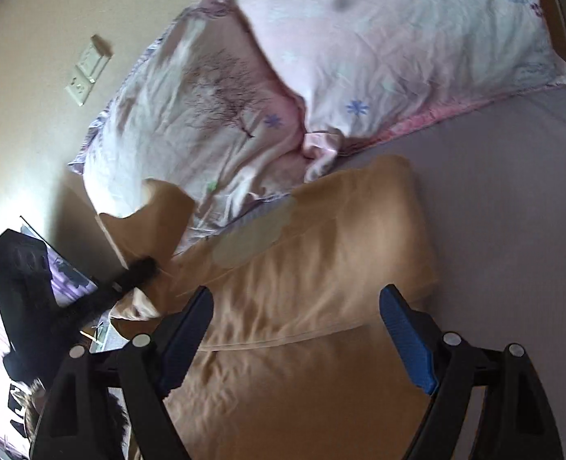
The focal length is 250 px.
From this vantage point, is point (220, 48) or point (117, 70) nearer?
point (220, 48)

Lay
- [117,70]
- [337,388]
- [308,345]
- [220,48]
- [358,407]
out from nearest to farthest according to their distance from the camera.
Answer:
1. [358,407]
2. [337,388]
3. [308,345]
4. [220,48]
5. [117,70]

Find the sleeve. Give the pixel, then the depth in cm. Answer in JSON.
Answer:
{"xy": [152, 219], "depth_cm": 21.6}

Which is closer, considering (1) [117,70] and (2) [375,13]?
(2) [375,13]

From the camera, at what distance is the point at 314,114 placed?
307mm

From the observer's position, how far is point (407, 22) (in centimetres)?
17.2

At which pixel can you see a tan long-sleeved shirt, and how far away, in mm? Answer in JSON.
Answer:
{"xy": [318, 284], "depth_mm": 236}

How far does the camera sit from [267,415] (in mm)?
182

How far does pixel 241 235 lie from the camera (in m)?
0.365

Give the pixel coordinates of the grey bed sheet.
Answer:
[522, 212]

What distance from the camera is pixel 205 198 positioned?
392 millimetres

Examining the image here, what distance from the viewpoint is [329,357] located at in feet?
0.624

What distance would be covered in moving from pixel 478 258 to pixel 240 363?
0.828 ft

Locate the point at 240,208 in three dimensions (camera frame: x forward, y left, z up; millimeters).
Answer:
(397, 67, 33)

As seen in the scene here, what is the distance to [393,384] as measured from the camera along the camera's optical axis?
143 mm

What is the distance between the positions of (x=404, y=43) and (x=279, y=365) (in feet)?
1.166

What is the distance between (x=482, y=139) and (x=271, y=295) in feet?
0.988

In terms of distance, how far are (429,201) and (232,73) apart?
301 mm

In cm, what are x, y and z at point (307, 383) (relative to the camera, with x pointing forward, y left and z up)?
(18.5, -1.9, -13.0)

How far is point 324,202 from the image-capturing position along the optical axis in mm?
295
